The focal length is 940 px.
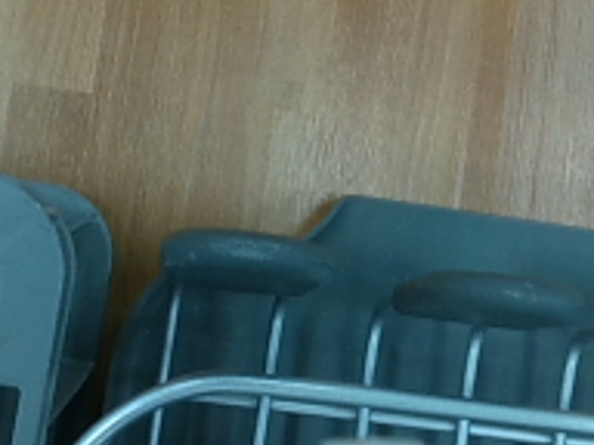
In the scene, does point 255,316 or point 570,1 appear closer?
point 255,316

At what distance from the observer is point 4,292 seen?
21.2 cm

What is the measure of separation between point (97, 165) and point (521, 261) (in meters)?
0.150

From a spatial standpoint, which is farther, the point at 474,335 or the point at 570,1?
the point at 570,1

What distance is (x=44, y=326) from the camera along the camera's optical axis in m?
0.213

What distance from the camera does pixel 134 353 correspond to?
0.992ft

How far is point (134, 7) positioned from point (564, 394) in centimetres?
19.3

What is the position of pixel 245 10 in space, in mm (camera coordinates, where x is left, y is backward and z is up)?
(18, -335, 76)

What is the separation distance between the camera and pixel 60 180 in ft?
1.080

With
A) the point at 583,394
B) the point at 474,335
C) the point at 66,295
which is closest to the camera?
the point at 66,295

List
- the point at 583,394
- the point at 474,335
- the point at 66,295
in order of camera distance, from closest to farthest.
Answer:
the point at 66,295, the point at 474,335, the point at 583,394

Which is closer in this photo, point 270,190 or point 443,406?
point 443,406

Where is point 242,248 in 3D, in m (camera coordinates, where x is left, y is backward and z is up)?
(0.011, -0.195, -0.005)

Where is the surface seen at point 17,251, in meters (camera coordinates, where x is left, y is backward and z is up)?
(0.062, -0.212, -0.006)

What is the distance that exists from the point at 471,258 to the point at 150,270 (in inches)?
4.38

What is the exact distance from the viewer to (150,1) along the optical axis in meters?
0.332

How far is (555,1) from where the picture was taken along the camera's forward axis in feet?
1.135

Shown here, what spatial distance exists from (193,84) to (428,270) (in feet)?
0.344

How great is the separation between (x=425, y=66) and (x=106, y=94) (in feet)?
0.376

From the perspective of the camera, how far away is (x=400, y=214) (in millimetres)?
318

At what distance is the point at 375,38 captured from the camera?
1.114ft

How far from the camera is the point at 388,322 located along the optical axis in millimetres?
316

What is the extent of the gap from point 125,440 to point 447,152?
5.85 inches
